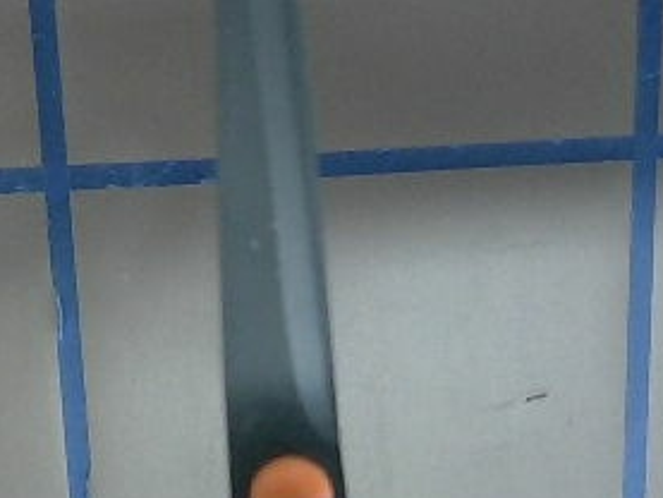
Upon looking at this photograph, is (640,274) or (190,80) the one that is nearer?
(190,80)

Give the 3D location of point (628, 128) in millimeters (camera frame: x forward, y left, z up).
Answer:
(474, -119, 48)

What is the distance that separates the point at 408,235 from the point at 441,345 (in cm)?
4.8

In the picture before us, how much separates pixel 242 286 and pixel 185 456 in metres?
0.326

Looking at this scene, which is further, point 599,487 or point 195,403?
point 599,487

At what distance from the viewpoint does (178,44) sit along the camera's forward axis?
43.5 centimetres

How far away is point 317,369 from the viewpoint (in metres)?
0.137

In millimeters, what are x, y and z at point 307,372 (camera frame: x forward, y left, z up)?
(136, 3, -15)

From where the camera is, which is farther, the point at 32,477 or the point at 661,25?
the point at 661,25

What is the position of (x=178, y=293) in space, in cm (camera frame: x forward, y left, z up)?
(44.4, 6.2, -1.8)

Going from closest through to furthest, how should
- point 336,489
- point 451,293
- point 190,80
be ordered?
1. point 336,489
2. point 190,80
3. point 451,293

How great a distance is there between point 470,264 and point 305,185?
332 millimetres

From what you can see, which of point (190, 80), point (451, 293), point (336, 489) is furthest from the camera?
point (451, 293)

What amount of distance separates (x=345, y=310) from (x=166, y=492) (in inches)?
4.18

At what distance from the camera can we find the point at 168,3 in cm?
43.3

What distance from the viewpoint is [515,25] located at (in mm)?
460

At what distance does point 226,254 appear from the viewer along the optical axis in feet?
0.460

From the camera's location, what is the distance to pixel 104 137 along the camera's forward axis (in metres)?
0.433

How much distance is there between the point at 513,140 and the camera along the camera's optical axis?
46.5cm

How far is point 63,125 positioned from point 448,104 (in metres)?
0.154

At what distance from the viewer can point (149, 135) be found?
1.431 feet

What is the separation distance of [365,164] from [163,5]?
101 mm

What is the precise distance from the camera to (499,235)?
0.468 metres
